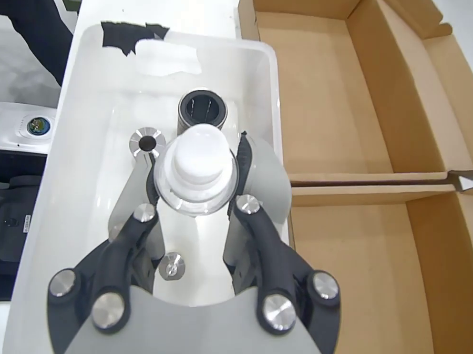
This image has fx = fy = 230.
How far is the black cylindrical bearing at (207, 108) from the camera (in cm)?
23.5
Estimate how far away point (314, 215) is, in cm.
27.8
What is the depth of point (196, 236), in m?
0.261
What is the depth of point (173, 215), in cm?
26.5
